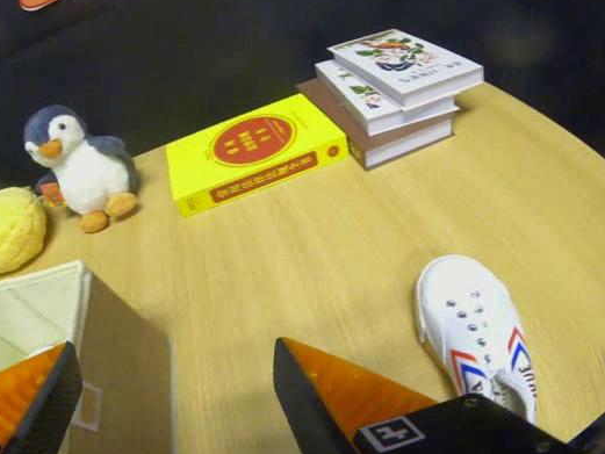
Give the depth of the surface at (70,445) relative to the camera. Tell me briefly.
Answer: Roughly 15.5 cm from the viewpoint.
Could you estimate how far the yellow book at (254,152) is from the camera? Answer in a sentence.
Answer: I'd estimate 53.4 cm.
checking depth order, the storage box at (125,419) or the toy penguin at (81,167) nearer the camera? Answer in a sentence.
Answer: I'd say the storage box.
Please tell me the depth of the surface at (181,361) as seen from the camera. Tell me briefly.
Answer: Depth: 34.9 cm.
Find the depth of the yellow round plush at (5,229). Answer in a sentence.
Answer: It's 44.7 cm away.
